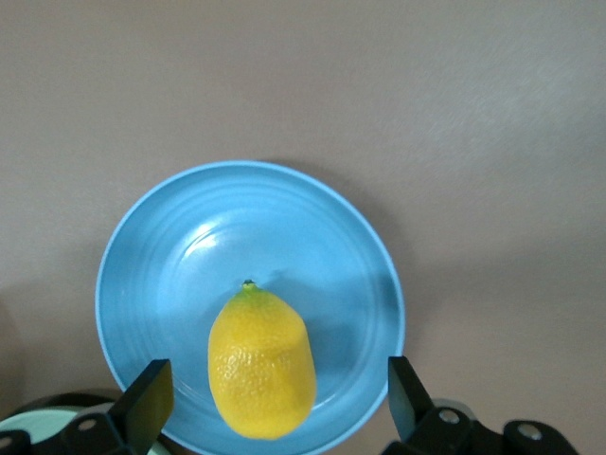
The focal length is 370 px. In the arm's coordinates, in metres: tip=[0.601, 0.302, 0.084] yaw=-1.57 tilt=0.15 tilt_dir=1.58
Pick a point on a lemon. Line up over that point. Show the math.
Lemon: pixel (261, 373)
Where the gripper would land: (297, 323)
Offset right in the picture: about -0.016 m
Offset up in the picture: about -0.020 m
Picture right, in the arm's axes = (cos(yaw), sin(yaw)) = (cos(-1.57), sin(-1.57)) = (0.001, -1.000)
Picture up, in the arm's axes = (-sin(yaw), cos(yaw)) = (1.000, 0.001)
Move = offset right * picture right + offset up * picture up = -0.016 * (0.001, -1.000) + (-0.020) * (1.000, 0.001) = (-0.020, 0.016) m
Target = tip + move = (0.601, 0.302) + (-0.020, 0.016) = (0.581, 0.318) m
Distance to move = sqrt((-0.020)^2 + 0.016^2) = 0.026 m
Lined up to begin with (within 0.02 m)? 0.026 >= 0.02, so no
